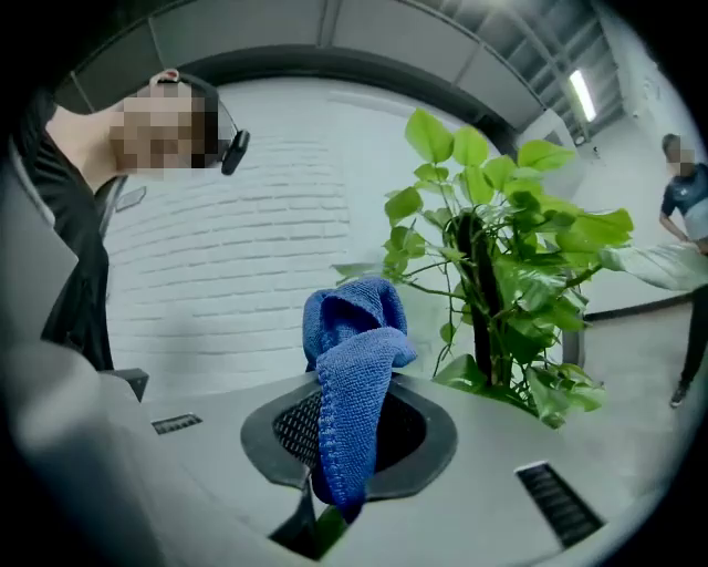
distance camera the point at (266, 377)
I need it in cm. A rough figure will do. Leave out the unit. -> 49
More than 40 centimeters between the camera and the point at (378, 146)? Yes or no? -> yes
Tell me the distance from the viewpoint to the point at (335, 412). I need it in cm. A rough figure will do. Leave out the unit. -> 7
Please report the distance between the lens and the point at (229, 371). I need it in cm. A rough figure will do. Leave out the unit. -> 46
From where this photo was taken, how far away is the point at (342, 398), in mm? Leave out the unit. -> 69
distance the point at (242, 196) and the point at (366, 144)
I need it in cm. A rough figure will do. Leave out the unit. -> 75
